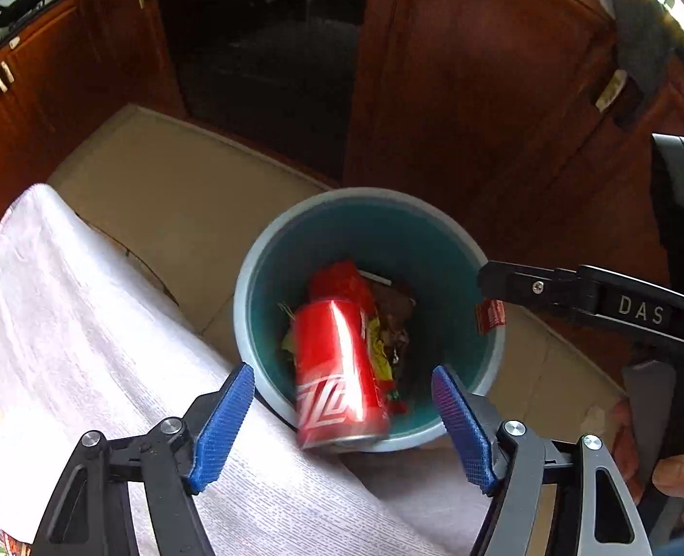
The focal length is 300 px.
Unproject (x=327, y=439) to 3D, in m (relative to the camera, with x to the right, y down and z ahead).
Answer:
(-0.009, 0.098, 0.162)

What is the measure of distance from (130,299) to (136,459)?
155 mm

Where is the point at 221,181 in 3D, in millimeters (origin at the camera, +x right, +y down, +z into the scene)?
(-351, -285, 794)

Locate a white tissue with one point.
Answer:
[6,462]

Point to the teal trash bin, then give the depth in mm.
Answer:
(252, 336), 226 mm

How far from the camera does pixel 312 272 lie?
14.23 inches

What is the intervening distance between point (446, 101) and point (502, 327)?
13.82 inches

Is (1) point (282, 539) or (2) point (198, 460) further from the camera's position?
(1) point (282, 539)

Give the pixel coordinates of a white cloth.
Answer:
(83, 327)

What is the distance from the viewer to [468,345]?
0.950 ft

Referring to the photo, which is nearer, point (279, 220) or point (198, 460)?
point (198, 460)

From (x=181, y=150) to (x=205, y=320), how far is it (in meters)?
0.61

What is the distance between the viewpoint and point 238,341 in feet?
0.70

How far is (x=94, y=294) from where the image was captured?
0.520 feet

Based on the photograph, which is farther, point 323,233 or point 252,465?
point 323,233

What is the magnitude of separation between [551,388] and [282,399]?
76.7 cm

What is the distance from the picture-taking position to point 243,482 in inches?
4.88

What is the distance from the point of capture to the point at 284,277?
304 millimetres

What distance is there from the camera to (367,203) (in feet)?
0.93

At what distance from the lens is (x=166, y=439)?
0.06 metres

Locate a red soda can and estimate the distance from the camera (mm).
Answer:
[340,370], 190 mm
